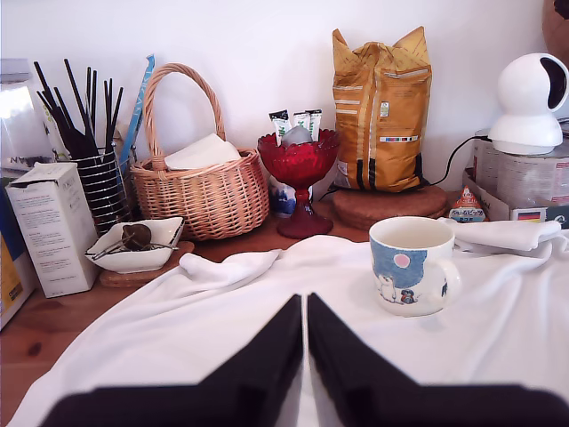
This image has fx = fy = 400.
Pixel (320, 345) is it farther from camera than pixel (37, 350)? no
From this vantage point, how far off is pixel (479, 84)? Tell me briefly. Somewhere near 66.6 cm.
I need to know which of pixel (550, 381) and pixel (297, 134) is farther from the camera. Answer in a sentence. Pixel (297, 134) sits farther back.
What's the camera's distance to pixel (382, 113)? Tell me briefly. 61.2 cm, roughly.
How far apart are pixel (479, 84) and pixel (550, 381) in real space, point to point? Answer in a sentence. It comes to 51.2 cm.
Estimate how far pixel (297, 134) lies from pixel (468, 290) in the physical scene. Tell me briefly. Close to 30.8 cm.
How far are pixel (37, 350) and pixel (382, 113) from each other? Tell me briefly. Around 53.1 cm.
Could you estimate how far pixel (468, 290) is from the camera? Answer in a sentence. I'd say 41.6 cm.
